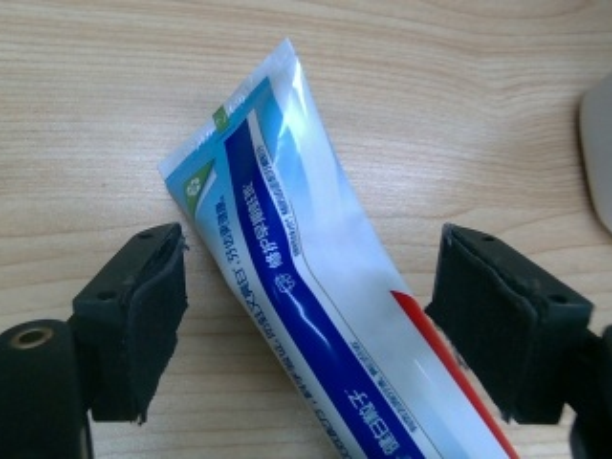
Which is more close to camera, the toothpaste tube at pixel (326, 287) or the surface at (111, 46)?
The toothpaste tube at pixel (326, 287)
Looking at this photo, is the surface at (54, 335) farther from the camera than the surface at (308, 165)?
No
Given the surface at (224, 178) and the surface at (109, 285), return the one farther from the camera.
The surface at (224, 178)
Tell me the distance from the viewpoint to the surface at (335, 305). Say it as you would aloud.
Four inches
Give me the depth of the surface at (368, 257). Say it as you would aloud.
Five inches
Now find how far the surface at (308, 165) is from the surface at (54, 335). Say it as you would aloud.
Three inches
